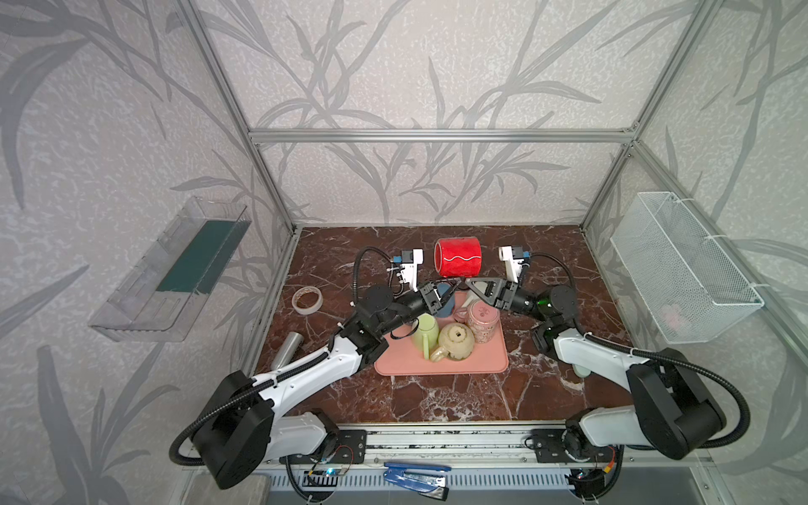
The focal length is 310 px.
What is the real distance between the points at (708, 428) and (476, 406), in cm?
49.1
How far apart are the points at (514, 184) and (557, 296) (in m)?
0.637
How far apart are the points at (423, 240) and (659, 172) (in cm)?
76.1
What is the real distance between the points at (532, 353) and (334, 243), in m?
0.794
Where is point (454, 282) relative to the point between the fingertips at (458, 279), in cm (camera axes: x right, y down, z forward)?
-1.0, 0.6, -0.9
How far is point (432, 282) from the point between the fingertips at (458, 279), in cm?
6.9
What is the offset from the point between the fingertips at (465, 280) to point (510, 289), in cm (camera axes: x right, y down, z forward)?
8.9, 1.5, -4.8
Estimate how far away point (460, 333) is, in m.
0.851
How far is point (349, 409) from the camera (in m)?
0.815
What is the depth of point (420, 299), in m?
0.644
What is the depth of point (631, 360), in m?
0.488
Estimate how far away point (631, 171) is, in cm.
102.1
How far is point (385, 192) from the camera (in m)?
1.167
